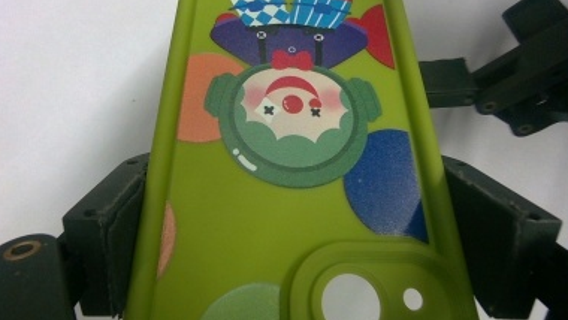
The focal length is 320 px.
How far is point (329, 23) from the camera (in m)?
0.10
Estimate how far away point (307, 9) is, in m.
0.10
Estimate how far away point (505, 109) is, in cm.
13.6
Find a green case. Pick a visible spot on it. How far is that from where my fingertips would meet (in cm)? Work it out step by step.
Where the fingertips would meet: pixel (291, 167), depth ≈ 11.2 cm
Green case: pixel (298, 219), depth ≈ 7.5 cm
Ahead = object depth − fingertip depth = 7.5 − 11.2 = -3.7 cm
Right of the fingertips ≈ -0.2 cm
Down from the fingertips ≈ 1.0 cm
Total distance = √(ahead² + right² + down²) = √((-3.7)² + (-0.2)² + 1.0²) = 3.8 cm
